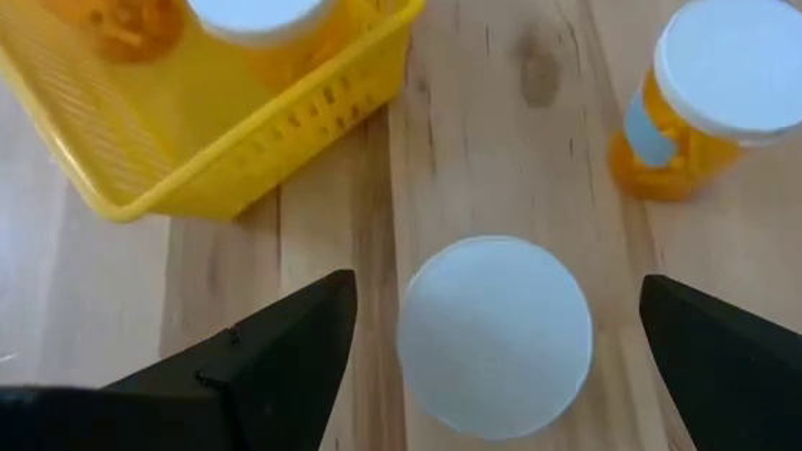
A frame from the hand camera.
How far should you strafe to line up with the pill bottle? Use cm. 0.3 left
